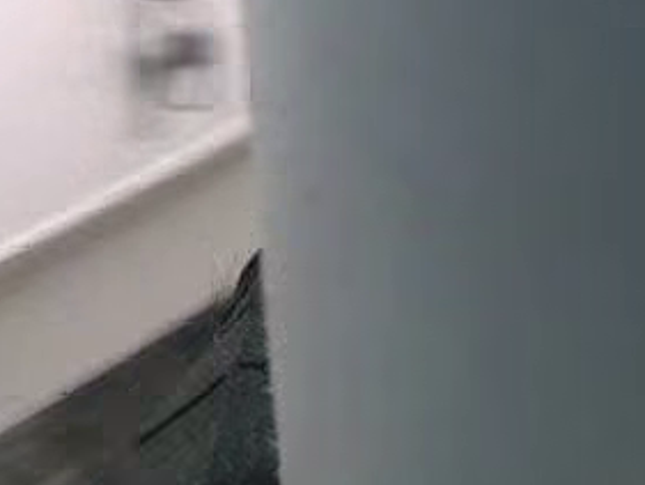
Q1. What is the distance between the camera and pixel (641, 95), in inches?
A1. 1.7 in

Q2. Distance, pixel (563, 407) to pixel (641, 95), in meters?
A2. 0.020 m

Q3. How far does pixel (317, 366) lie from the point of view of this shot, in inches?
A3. 2.5 in

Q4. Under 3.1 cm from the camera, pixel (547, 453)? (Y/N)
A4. N

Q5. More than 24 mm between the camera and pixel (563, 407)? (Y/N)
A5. Y

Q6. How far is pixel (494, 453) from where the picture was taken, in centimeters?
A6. 5.8 cm

